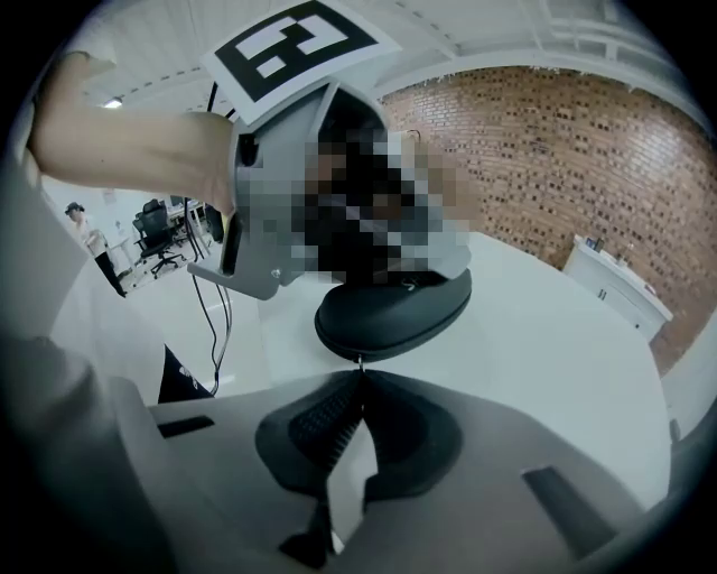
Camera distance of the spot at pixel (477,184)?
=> around 155.1 centimetres
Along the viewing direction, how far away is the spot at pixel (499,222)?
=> around 151.1 centimetres
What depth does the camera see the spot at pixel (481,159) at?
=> around 139.2 centimetres
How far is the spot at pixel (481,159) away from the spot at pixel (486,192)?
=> around 38.2 centimetres
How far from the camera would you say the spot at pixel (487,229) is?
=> around 164.8 centimetres
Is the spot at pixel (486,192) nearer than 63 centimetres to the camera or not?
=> no
